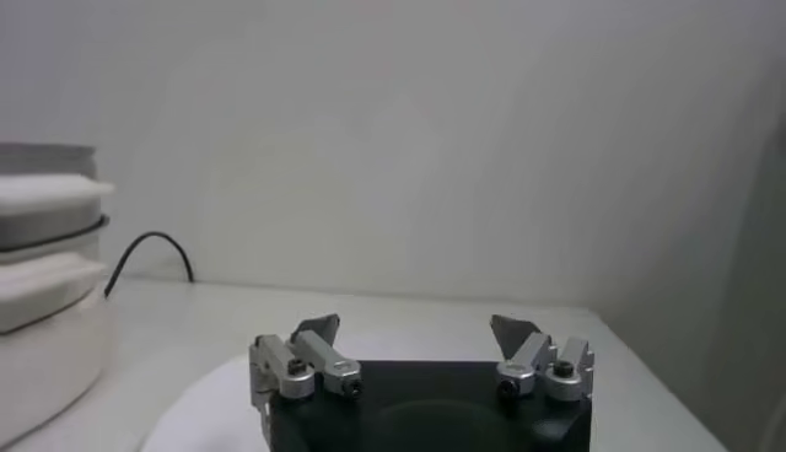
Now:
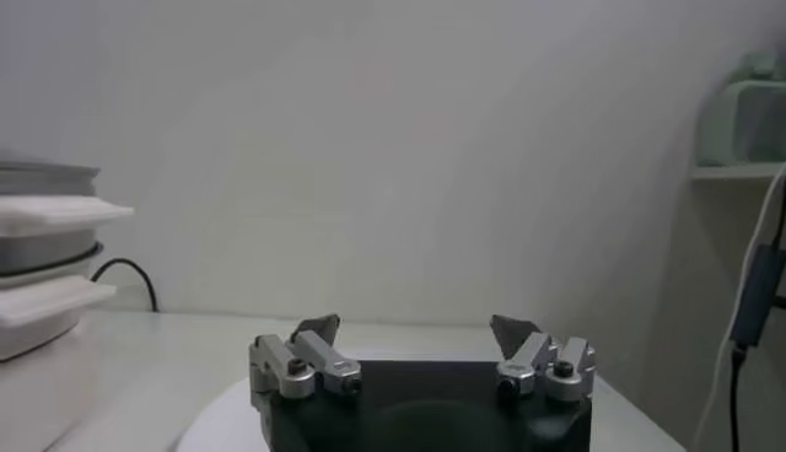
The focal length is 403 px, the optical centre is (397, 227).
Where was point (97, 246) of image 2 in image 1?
[103, 219]
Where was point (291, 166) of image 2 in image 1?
[311, 137]
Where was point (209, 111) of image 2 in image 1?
[229, 83]
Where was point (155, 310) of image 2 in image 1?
[190, 279]
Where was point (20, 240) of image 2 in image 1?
[5, 219]
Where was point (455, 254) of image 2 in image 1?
[483, 229]
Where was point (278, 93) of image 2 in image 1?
[294, 61]
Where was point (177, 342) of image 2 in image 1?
[202, 312]
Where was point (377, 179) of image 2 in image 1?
[399, 149]
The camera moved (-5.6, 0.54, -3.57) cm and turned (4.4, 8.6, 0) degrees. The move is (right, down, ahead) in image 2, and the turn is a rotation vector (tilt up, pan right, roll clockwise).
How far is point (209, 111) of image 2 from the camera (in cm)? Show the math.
In image 1: (229, 83)
Lens distortion: small
With the camera's turn undone = (229, 83) rotated by (-4.4, -8.6, 0) degrees = (158, 107)
Shift in x = 158 - 209 = -51 px
Pixels from centre = 158 - 397 = -239 px
Depth = (focal length × move right - pixels from centre × move ahead) / shift = (403 × (-5.6) - (-239) × (-3.57)) / (-51) = (-2256.8 - 853.23) / (-51) = -3110.03 / (-51) = 61.0 cm
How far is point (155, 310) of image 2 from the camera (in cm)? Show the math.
In image 1: (190, 279)
Lens distortion: small
With the camera's turn undone = (190, 279) rotated by (-4.4, -8.6, 0) degrees = (103, 318)
Shift in x = 103 - 155 = -52 px
Pixels from centre = 103 - 397 = -294 px
Depth = (focal length × move right - pixels from centre × move ahead) / shift = (403 × (-5.6) - (-294) × (-3.57)) / (-52) = (-2256.8 - 1049.58) / (-52) = -3306.38 / (-52) = 63.6 cm
